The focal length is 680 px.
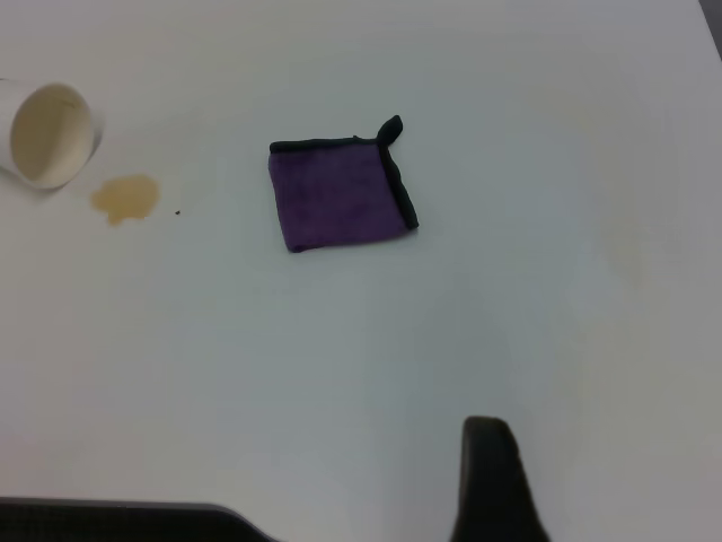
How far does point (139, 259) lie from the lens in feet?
1.839

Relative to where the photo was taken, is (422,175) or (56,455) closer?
(56,455)

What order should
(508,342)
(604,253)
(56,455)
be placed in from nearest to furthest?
1. (56,455)
2. (508,342)
3. (604,253)

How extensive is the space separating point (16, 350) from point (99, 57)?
320mm

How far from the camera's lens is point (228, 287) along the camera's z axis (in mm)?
547

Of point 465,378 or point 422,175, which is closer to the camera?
point 465,378

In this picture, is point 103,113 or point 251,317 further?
point 103,113

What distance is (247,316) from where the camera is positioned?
534 mm

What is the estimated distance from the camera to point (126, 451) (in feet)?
1.568

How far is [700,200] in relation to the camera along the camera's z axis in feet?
1.956

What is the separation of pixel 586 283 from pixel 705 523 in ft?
0.622

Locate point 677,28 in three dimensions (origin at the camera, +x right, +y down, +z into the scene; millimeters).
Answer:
(332, -256, 714)

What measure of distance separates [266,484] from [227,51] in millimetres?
436

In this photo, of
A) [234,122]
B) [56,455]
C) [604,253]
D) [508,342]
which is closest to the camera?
[56,455]

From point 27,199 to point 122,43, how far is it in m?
0.203

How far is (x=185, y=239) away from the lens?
57.1cm

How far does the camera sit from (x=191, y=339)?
523 millimetres

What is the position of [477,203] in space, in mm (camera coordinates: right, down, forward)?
(106, -63, 593)

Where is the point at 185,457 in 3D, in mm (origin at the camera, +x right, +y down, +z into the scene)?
(-117, 125, 476)

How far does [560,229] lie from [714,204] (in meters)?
0.139

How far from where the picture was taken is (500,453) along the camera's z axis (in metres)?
0.110

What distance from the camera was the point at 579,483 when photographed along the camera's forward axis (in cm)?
46.8

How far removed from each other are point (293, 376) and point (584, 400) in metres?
0.212
